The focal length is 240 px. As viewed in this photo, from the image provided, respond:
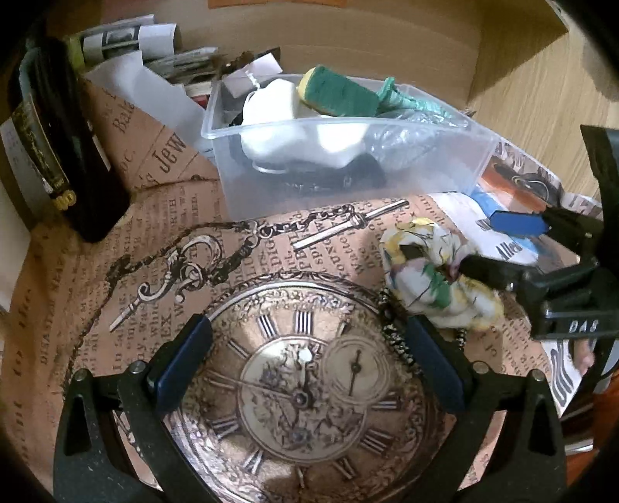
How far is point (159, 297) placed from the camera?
123 mm

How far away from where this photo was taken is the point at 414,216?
7.10 inches

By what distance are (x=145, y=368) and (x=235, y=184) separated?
114 mm

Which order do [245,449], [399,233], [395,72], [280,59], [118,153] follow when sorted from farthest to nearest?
1. [395,72]
2. [280,59]
3. [118,153]
4. [399,233]
5. [245,449]

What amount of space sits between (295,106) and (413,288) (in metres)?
0.122

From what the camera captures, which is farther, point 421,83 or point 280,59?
point 421,83

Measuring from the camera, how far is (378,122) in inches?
4.99

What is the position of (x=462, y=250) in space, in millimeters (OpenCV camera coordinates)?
(98, 0, 129)

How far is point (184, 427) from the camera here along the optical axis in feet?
0.242

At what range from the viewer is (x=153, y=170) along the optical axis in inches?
6.92

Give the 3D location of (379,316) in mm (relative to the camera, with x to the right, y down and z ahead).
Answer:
(38, 36, 123)

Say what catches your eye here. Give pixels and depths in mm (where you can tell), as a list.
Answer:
- crumpled floral cloth (433, 279): 103 mm
- clear plastic bin (406, 182)
- dark bottle (58, 147)
- green-and-yellow sponge (341, 95): 157 mm

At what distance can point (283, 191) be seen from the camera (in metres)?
0.157

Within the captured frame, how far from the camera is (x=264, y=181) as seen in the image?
14.5cm

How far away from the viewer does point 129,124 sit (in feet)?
0.466

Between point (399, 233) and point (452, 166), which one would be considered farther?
point (452, 166)

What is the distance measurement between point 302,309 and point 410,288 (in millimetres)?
57

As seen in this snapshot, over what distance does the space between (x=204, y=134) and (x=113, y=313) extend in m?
0.122
